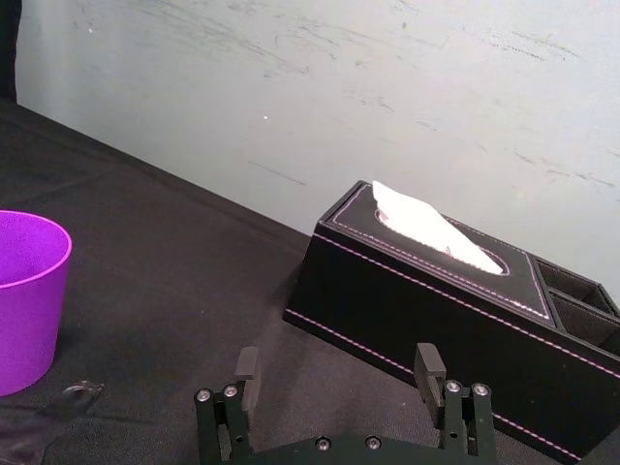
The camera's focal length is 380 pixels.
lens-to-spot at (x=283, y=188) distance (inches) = 28.4
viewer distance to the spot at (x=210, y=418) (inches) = 5.7
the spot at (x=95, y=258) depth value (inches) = 12.1
